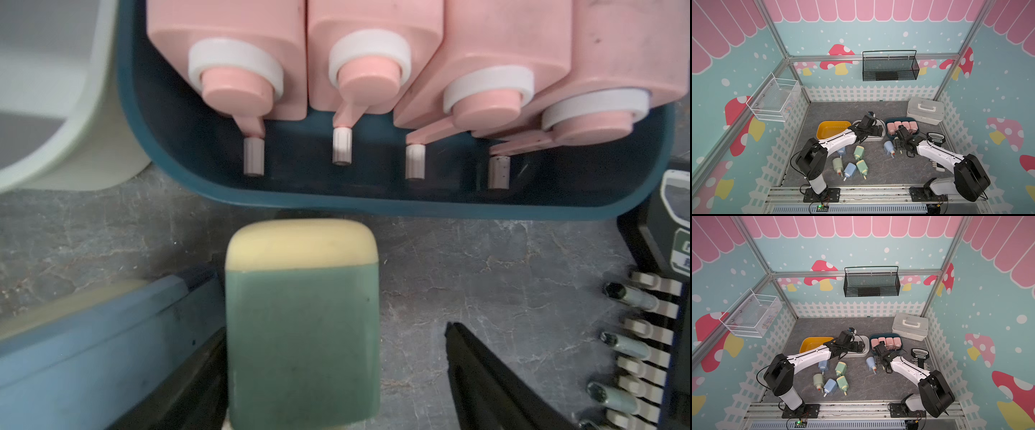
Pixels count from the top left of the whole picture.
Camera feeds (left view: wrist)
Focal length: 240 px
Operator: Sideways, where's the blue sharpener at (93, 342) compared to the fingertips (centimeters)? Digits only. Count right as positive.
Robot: -7.2
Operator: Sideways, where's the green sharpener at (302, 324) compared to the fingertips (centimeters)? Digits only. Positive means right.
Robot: -1.3
